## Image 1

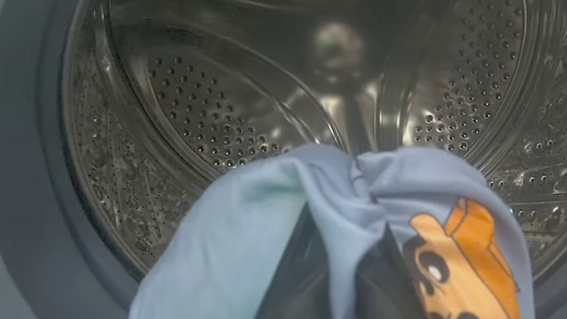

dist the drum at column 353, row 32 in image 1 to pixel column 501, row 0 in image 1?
Approximately 16.4 cm
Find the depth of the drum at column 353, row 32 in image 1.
Approximately 41.0 cm
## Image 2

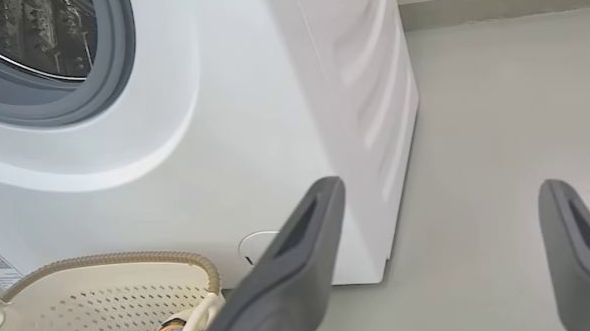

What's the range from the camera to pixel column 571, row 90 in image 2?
Approximately 78.8 cm
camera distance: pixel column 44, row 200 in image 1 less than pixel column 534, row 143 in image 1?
Yes
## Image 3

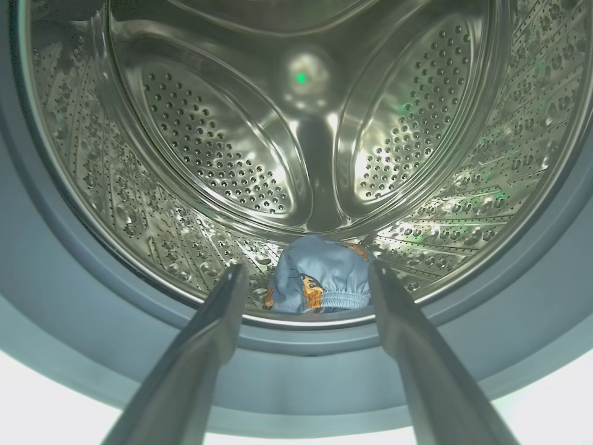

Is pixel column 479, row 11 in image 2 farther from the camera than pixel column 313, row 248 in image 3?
Yes
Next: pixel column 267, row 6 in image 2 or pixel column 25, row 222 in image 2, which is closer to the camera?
Pixel column 267, row 6 in image 2
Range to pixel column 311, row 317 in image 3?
Approximately 26.1 cm
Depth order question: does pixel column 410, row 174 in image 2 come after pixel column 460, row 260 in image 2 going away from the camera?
Yes
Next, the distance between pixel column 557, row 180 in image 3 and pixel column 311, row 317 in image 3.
Approximately 19.7 cm
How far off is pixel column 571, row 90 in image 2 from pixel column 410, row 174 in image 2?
Approximately 33.3 cm
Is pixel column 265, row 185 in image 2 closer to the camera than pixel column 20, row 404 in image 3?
No
